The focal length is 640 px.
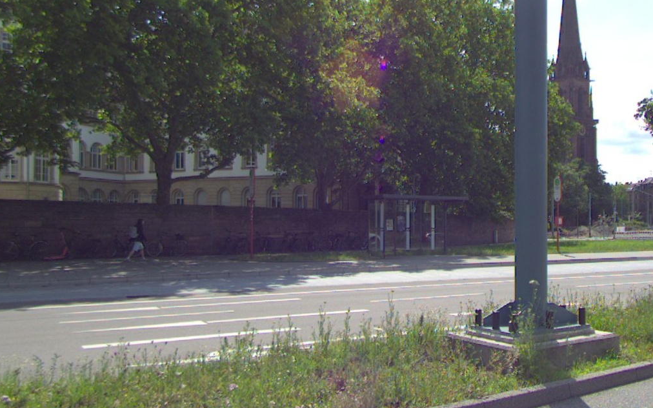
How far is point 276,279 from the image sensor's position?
1851 cm

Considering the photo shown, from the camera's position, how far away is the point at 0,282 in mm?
17586

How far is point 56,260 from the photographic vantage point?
22345 millimetres

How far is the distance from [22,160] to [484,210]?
3794 centimetres

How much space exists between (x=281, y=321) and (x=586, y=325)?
4.59m

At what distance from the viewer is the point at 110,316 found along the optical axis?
1085 cm

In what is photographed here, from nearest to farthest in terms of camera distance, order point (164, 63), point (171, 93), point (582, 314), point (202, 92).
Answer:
point (582, 314) < point (164, 63) < point (202, 92) < point (171, 93)

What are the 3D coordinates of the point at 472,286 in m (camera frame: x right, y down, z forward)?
(3.54, 1.91, 15.12)

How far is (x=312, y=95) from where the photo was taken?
89.0 feet

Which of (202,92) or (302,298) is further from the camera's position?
(202,92)

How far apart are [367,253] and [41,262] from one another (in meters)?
11.7

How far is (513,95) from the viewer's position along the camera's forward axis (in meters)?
6.29

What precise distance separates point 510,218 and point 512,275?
553 millimetres

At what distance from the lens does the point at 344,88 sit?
90.4ft

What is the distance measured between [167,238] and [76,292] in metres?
13.1

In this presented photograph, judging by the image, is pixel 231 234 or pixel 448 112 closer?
pixel 231 234

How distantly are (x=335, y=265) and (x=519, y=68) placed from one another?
16.1 metres

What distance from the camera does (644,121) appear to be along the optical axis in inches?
1749

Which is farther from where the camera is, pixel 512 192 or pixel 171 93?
pixel 171 93

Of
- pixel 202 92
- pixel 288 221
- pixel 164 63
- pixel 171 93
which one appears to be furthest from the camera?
pixel 288 221

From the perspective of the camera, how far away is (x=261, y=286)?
1666 centimetres

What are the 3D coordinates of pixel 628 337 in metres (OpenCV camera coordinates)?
(3.36, 1.43, 6.80)

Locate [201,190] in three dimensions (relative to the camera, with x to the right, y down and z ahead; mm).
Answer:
(-12591, -1348, 66114)
